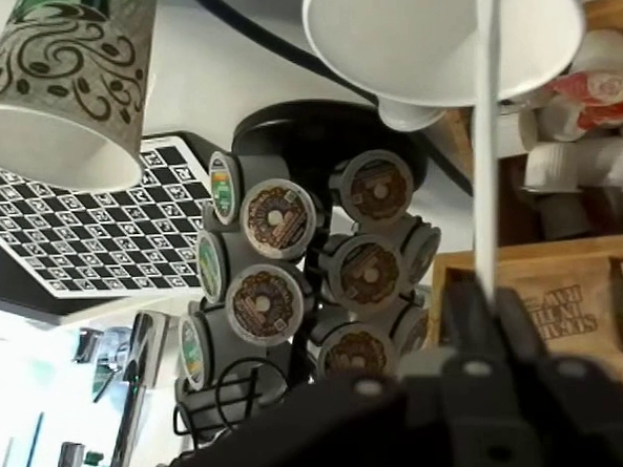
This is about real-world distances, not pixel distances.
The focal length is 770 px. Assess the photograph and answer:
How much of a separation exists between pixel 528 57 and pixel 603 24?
15.9 centimetres

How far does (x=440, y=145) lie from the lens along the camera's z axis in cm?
51.5

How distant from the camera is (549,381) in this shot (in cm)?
12.3

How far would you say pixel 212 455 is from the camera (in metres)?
0.103

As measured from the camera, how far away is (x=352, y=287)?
1.572 ft

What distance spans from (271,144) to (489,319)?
415 mm

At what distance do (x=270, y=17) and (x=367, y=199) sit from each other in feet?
0.429

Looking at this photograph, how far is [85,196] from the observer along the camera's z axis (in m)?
0.694

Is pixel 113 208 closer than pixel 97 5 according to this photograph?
No

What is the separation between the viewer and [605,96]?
1.332 feet

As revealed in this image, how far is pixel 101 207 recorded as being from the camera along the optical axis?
2.309ft

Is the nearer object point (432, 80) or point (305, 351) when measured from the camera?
point (432, 80)

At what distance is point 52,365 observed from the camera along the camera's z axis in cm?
162.4

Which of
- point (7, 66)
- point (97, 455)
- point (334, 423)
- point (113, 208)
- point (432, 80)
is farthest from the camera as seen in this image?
point (97, 455)

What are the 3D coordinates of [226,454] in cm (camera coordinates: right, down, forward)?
(-1.1, 3.0, 10.2)

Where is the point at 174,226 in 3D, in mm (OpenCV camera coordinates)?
(-121, -6, 694)

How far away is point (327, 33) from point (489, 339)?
0.498 ft
